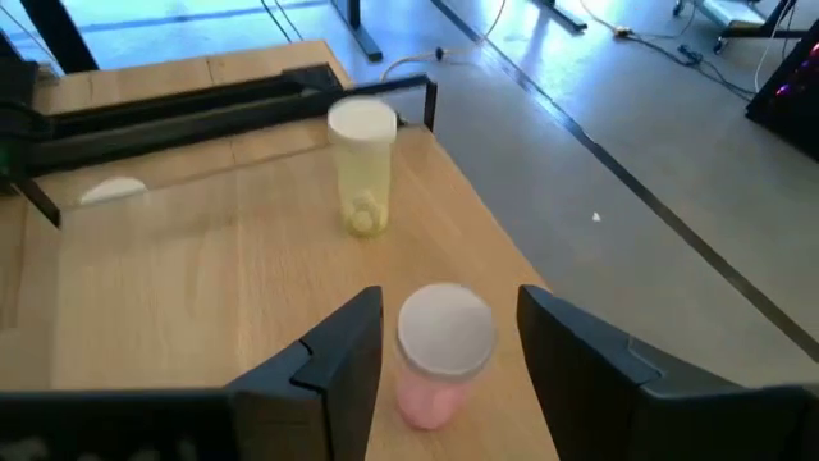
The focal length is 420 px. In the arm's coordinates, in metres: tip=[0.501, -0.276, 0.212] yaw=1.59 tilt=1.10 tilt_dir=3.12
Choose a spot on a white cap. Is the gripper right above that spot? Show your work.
White cap: pixel (442, 352)
Going straight down, the gripper lands at: (457, 310)
Offset right in the image ≈ -0.004 m
Offset up in the image ≈ -0.012 m
Image right, in the arm's axes = (cos(yaw), sin(yaw)) = (cos(1.59), sin(1.59)) = (-0.019, 1.000)
Image up, in the arm's axes = (-sin(yaw), cos(yaw)) = (-1.000, -0.019)
Move = offset right × image right + offset up × image up = -0.004 × (-0.019, 1.000) + (-0.012) × (-1.000, -0.019) = (0.012, -0.004) m
Goal = tip + move = (0.501, -0.276) + (0.012, -0.004) = (0.513, -0.280) m
Distance to move = √(0.012² + (-0.004)²) = 0.013 m
Lined up (within 0.02 m)? 0.013 < 0.02, so yes
